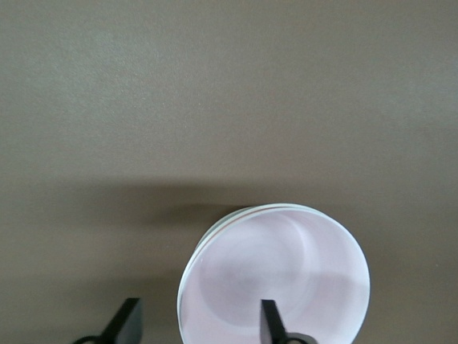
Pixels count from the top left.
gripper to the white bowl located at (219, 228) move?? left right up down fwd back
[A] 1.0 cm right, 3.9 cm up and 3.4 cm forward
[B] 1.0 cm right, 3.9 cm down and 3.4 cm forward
A
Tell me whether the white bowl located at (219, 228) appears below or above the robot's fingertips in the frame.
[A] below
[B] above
B
